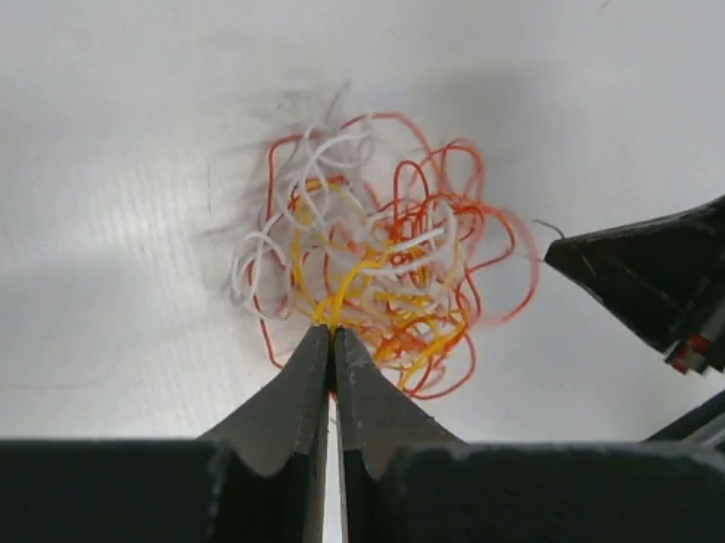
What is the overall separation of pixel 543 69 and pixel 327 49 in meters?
0.166

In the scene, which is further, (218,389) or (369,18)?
(369,18)

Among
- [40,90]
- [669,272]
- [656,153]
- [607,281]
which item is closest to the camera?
[40,90]

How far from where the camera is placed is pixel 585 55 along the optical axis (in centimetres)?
42.2

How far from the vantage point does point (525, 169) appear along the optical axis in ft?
1.290

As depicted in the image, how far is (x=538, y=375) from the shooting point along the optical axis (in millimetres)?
413

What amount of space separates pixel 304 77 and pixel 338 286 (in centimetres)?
11.5

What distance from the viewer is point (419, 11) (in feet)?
1.134

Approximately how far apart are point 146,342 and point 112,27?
14.9 cm

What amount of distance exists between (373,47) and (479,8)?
0.089 m

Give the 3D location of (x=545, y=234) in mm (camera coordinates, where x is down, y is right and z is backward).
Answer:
(-25, 126, -407)

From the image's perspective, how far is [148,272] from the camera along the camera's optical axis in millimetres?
274

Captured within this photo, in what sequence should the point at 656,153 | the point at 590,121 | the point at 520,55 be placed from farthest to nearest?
the point at 656,153 → the point at 590,121 → the point at 520,55

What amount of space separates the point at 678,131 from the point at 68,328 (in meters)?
0.476

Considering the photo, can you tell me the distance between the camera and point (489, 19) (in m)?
0.374

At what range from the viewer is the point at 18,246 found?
9.66 inches

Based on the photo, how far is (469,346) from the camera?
377mm

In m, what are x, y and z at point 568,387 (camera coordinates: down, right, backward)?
(0.086, 0.150, -0.430)

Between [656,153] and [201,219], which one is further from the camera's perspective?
[656,153]

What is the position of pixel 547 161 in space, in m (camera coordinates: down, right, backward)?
(-0.076, 0.126, -0.404)

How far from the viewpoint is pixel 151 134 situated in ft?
0.887

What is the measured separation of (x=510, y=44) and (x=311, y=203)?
18.3cm

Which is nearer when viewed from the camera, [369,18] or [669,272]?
[669,272]
